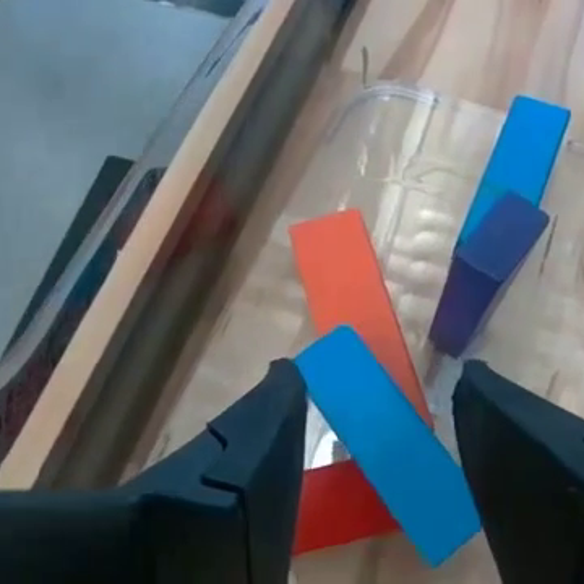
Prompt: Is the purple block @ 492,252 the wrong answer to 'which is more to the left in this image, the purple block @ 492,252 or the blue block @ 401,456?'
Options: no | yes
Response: yes

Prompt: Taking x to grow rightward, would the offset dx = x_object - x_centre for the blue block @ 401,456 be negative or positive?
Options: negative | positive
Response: positive

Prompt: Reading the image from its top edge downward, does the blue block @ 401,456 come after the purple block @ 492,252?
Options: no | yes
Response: yes

